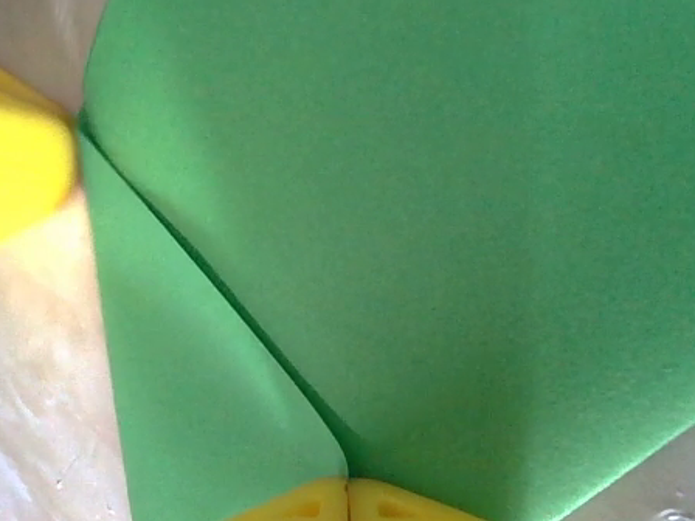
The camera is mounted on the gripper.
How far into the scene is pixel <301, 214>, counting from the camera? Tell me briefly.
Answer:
Pixel <301, 214> appears at a camera distance of 8.7cm.
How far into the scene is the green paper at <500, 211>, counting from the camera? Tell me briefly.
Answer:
The green paper at <500, 211> appears at a camera distance of 7.2cm.
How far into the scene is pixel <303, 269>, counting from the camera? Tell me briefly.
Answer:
Pixel <303, 269> appears at a camera distance of 8.8cm.
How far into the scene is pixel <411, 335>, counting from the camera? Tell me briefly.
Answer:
Pixel <411, 335> appears at a camera distance of 8.1cm.
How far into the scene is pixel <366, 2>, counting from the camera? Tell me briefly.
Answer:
Pixel <366, 2> appears at a camera distance of 7.6cm.
